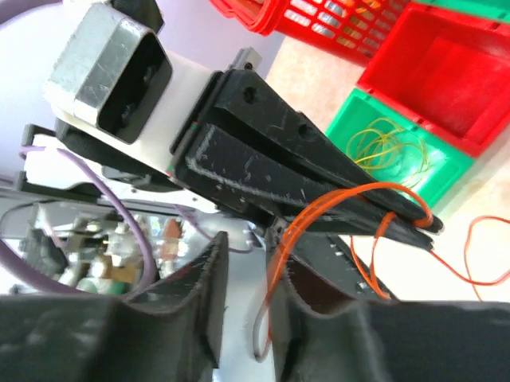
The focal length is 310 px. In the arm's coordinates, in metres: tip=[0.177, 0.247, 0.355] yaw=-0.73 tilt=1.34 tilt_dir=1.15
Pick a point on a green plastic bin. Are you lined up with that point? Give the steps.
Green plastic bin: pixel (449, 163)
Going straight down, the gripper lands at: (490, 269)
Gap right in the image ≈ -0.004 m
Gap up in the image ≈ 0.120 m
Image right, in the arm's axes = (cos(yaw), sin(yaw)) = (cos(-0.73), sin(-0.73)) = (0.745, -0.667)
Image up, in the arm's axes = (-sin(yaw), cos(yaw)) = (0.667, 0.745)
Move = gap right · image right + gap up · image up = -0.004 · (0.745, -0.667) + 0.120 · (0.667, 0.745) = (0.077, 0.092) m
Target = tip + move = (0.177, 0.247) + (0.077, 0.092) = (0.254, 0.339) m
Length of the move = √(0.077² + 0.092²) = 0.120 m
Lined up (within 0.02 m)? 0.120 ≥ 0.02, so no
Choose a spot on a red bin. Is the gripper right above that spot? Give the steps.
Red bin: pixel (349, 29)
Going straight down, the gripper lands at: (490, 269)
Gap right in the image ≈ -0.077 m
Gap up in the image ≈ 0.343 m
Image right, in the arm's axes = (cos(yaw), sin(yaw)) = (cos(-0.73), sin(-0.73)) = (0.745, -0.667)
Image up, in the arm's axes = (-sin(yaw), cos(yaw)) = (0.667, 0.745)
Move = gap right · image right + gap up · image up = -0.077 · (0.745, -0.667) + 0.343 · (0.667, 0.745) = (0.171, 0.307) m
Target = tip + move = (0.177, 0.247) + (0.171, 0.307) = (0.348, 0.554) m
Length of the move = √(0.171² + 0.307²) = 0.351 m
Lined up (within 0.02 m)? 0.351 ≥ 0.02, so no
